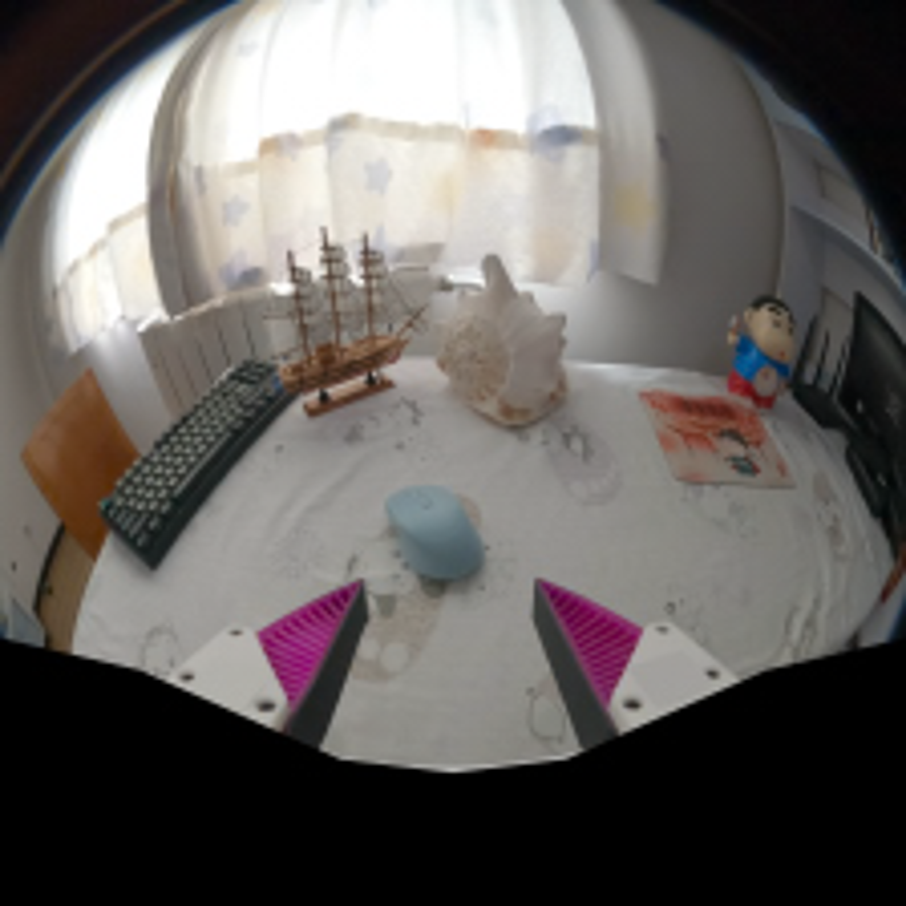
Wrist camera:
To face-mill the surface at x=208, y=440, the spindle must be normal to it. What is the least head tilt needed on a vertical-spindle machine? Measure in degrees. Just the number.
8
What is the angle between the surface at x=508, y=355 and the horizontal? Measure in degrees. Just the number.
71
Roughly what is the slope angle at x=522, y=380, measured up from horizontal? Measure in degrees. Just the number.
76
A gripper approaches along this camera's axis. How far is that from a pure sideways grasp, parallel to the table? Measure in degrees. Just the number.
42
